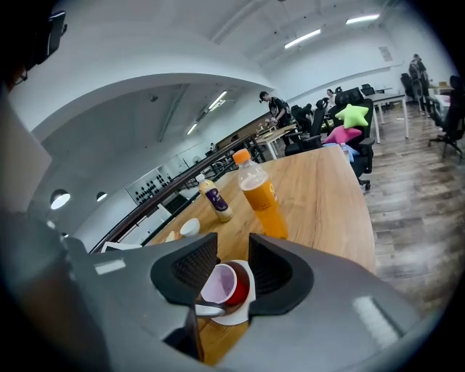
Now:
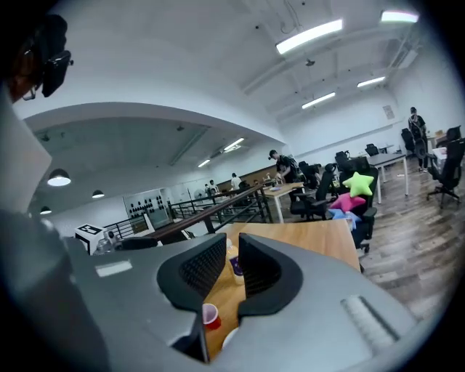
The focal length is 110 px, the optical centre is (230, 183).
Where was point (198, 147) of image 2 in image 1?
[181, 114]
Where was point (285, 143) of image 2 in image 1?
[273, 88]
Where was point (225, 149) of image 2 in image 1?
[210, 107]
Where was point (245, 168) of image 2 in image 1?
[236, 124]
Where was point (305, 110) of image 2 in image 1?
[289, 50]
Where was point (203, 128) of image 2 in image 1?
[179, 90]
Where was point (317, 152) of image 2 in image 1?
[309, 95]
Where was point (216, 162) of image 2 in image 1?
[204, 124]
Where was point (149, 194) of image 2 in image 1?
[148, 176]
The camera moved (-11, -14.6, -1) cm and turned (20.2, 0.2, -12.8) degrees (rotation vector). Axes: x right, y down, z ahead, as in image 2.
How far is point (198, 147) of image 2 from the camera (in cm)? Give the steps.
Same point in image 1: (181, 114)
Lens distortion: too large to triangulate
Estimated depth ≈ 575.2 cm
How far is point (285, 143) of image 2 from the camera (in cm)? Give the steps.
Same point in image 1: (273, 88)
Lens distortion: too large to triangulate
Estimated depth ≈ 486.0 cm
